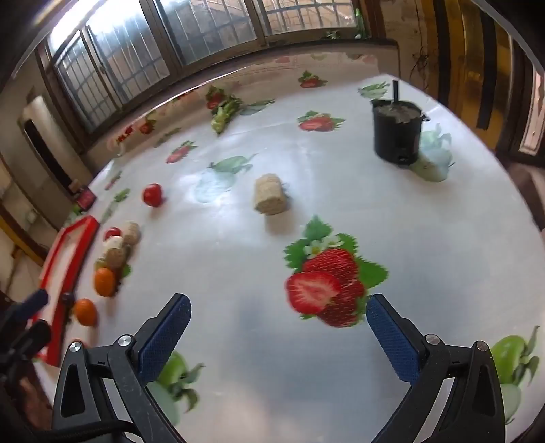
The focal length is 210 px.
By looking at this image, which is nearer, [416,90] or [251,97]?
[416,90]

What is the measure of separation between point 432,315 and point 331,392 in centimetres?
8.6

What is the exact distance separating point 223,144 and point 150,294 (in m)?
0.260

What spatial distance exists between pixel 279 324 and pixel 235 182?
0.575 ft

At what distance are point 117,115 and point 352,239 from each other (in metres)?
2.040

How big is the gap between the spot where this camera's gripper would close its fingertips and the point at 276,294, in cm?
2.4

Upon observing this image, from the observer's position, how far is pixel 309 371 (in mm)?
114

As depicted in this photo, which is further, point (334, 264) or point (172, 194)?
point (172, 194)

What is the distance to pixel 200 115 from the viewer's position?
1.630 feet

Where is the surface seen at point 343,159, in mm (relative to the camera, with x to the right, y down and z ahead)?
(77, -87, 224)

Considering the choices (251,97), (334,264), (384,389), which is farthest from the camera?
(251,97)

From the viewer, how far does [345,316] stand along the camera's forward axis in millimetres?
129

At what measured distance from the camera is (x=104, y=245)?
0.666 ft

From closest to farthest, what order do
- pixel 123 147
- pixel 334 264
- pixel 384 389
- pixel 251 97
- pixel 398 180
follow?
1. pixel 384 389
2. pixel 334 264
3. pixel 398 180
4. pixel 251 97
5. pixel 123 147

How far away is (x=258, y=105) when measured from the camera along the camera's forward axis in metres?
0.414

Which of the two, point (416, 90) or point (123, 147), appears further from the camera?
point (123, 147)

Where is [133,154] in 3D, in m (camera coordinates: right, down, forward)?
(-0.447, -0.249, 0.505)

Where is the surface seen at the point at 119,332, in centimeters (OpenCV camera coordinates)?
(-17.2, 10.5, 16.0)

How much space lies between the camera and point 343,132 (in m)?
0.261

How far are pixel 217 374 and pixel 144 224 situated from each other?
225mm

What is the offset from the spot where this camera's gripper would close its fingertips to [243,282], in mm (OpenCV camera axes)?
(-29, 2, 36)

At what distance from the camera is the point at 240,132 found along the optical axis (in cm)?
33.8

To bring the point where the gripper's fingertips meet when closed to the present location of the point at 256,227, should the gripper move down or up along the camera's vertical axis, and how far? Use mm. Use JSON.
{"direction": "up", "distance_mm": 43}

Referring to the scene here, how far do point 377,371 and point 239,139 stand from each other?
352 mm

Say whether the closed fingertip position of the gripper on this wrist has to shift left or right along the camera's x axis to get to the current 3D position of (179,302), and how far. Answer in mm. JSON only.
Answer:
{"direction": "left", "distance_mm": 52}

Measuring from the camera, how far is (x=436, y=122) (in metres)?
0.189

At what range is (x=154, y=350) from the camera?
0.065 meters
